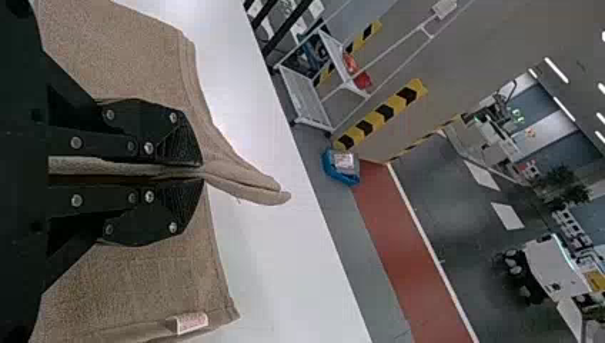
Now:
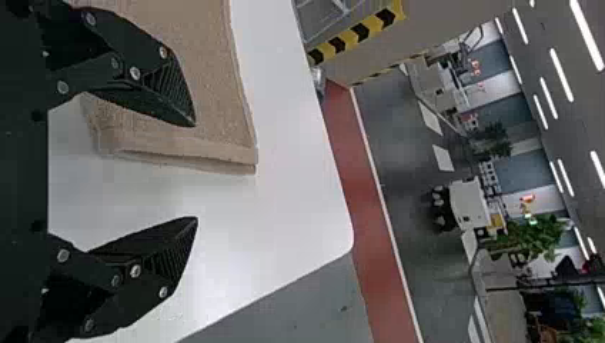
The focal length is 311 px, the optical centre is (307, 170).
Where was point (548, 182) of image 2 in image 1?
out of view
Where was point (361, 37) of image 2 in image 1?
[387, 117]
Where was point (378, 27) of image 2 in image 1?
[402, 105]
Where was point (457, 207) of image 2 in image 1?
[540, 274]
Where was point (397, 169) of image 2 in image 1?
[455, 236]
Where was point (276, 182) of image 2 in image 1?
out of view
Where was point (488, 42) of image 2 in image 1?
[524, 88]
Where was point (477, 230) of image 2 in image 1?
[575, 297]
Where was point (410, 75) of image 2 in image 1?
[448, 136]
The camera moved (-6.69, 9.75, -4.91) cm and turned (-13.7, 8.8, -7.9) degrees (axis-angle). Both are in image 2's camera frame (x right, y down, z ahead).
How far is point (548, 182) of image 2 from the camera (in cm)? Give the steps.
Same point in image 1: out of view, so can't triangulate
Depth by eye ≈ 1190.5 cm
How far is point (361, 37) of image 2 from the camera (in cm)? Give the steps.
Same point in image 1: (387, 117)
Lens distortion: small
Corrected for the turn = (387, 117) rotated by (13.7, -8.8, 7.9) degrees = (353, 48)
Parallax in y = 48 - 37 = 11 px
Pixels from centre = 48 - 170 = -122 px
Depth = (focal length × move down - pixels from centre × move ahead) / parallax = (311 × 9.75 - (-122) × (-4.91)) / 11 = (3032.25 - 599.02) / 11 = 2433.23 / 11 = 221.2 cm
